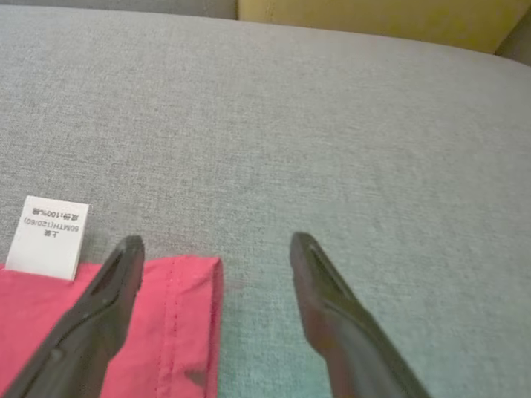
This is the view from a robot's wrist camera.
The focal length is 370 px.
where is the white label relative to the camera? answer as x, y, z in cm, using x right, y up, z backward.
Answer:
-6.8, -0.8, -15.2
